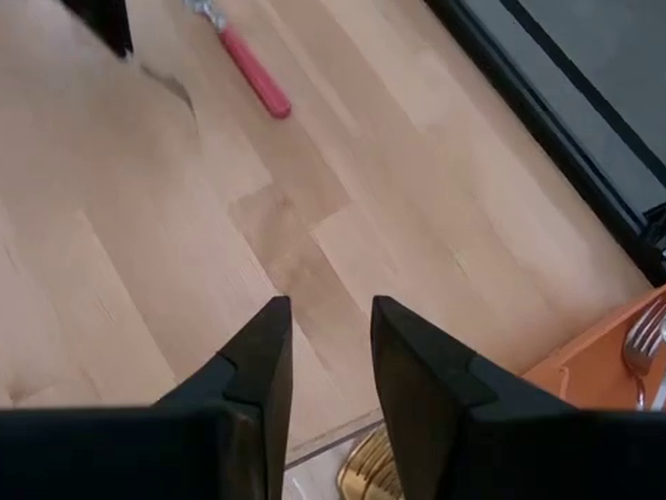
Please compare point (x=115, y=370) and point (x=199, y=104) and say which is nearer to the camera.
point (x=115, y=370)
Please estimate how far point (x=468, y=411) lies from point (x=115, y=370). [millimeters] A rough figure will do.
287
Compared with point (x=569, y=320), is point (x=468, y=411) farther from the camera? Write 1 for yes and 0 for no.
0
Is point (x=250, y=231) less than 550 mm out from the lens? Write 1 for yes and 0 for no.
1
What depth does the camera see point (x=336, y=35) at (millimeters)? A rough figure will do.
425
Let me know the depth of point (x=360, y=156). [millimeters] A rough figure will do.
389
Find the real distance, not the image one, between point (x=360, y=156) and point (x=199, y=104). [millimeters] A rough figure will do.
143
